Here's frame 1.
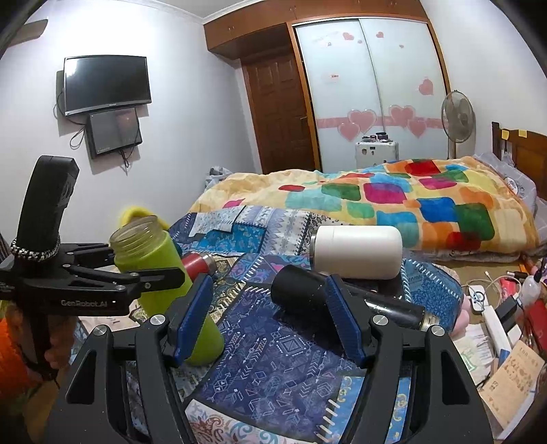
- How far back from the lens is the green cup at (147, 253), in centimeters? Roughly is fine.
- 16 centimetres.
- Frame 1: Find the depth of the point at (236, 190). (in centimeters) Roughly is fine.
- 94 centimetres.
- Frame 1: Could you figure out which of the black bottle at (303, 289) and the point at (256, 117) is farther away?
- The point at (256, 117).
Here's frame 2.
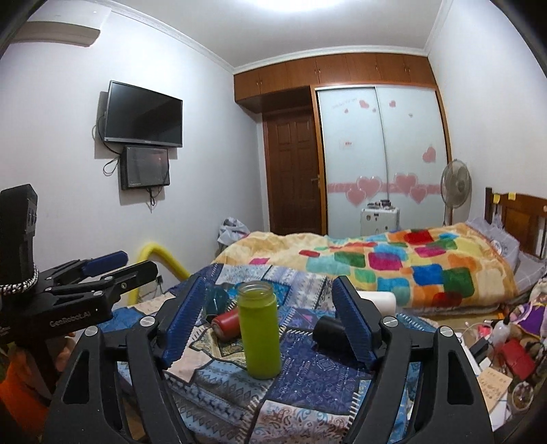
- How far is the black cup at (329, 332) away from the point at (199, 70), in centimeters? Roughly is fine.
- 244 centimetres.
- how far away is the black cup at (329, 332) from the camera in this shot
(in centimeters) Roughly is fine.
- 36 centimetres.
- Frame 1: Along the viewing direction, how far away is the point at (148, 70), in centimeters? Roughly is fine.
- 118 centimetres.
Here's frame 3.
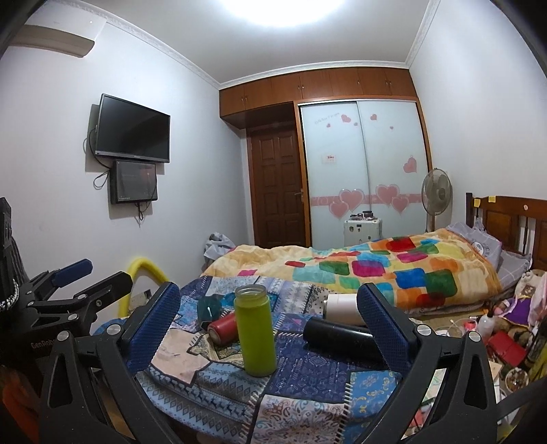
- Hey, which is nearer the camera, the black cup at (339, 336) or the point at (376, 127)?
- The black cup at (339, 336).
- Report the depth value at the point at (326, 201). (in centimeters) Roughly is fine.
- 232 centimetres.
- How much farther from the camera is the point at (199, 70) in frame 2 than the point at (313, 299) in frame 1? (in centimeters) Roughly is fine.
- 148 centimetres.
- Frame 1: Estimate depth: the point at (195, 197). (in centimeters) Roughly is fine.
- 188 centimetres.
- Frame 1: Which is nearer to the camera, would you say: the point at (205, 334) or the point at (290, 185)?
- The point at (205, 334).
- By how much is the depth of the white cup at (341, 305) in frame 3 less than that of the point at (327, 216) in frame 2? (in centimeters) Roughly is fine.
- 187 centimetres.
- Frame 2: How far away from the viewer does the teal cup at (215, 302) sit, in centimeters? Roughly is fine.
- 51 centimetres.
